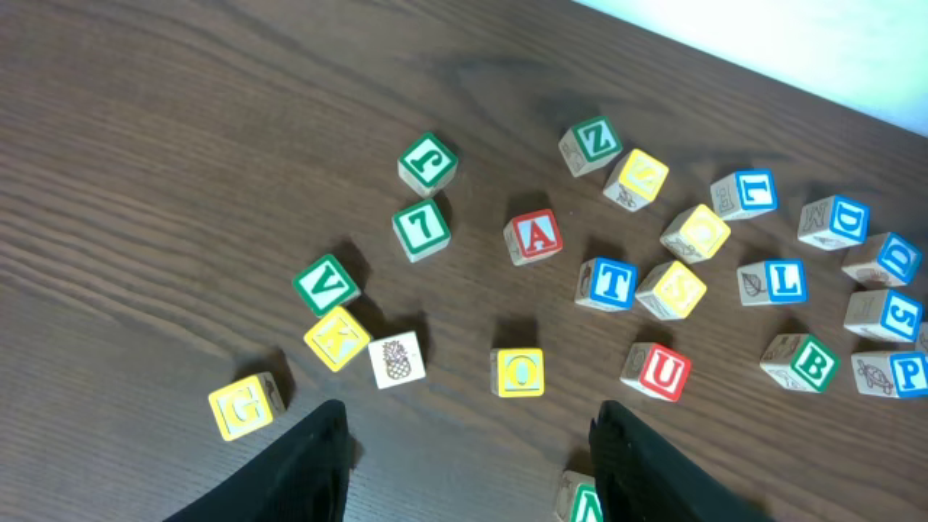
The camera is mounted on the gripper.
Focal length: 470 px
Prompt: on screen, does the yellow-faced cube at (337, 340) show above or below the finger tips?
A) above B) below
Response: A

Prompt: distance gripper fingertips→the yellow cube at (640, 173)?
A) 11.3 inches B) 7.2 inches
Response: A

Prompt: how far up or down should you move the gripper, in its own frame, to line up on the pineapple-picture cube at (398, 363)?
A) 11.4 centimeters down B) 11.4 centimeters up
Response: A

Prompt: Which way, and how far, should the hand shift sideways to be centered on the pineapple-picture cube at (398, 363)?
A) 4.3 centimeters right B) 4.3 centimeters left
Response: B

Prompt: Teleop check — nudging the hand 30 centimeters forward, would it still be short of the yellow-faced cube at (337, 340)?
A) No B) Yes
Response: A

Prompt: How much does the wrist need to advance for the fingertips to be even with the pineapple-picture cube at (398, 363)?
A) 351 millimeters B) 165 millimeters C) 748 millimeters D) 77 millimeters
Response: B

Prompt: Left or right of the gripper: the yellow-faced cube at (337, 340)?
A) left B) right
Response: A

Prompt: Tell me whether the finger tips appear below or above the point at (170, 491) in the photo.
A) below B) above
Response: B

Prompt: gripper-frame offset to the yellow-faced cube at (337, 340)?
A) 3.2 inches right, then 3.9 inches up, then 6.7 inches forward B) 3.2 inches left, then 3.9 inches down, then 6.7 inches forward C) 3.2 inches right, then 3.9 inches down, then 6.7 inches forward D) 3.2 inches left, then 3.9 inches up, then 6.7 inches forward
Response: B

